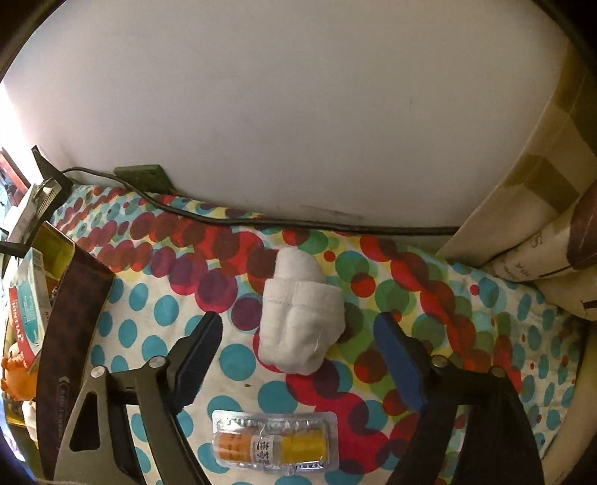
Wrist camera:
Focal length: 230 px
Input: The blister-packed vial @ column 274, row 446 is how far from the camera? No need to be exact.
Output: 9 centimeters or so.
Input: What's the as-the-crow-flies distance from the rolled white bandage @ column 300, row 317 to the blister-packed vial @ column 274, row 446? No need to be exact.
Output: ~7 centimeters
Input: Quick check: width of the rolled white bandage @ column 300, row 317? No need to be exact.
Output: Approximately 4 centimeters.
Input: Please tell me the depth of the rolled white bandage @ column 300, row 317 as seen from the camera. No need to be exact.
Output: 11 centimeters, roughly.
